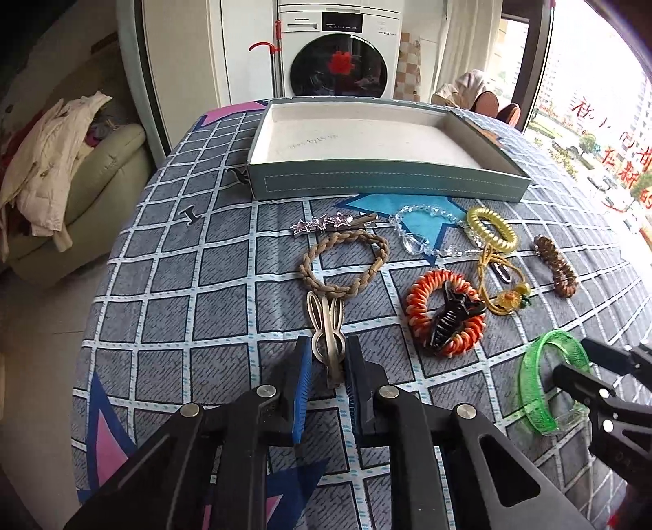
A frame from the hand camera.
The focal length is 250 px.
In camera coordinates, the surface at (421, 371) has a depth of 12.3 centimetres.
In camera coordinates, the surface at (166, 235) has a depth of 18.4 centimetres.
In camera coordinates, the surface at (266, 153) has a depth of 25.1 centimetres.
